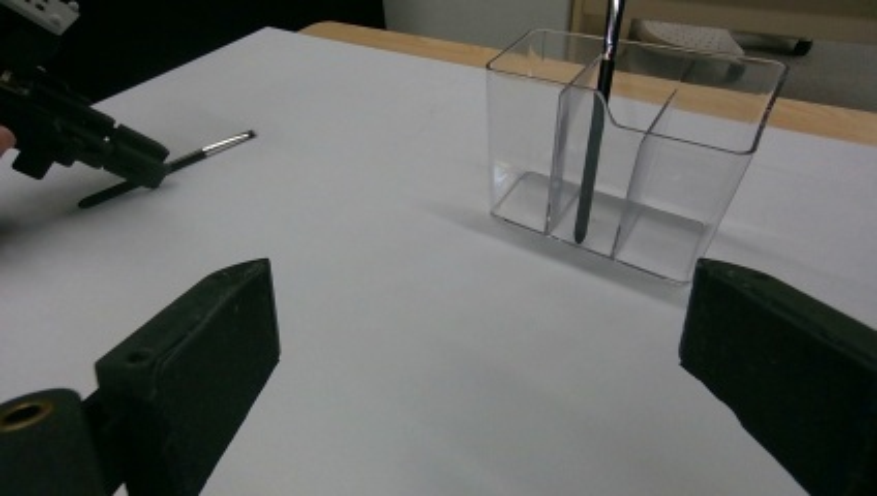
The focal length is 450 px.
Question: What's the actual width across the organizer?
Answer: 12.4cm

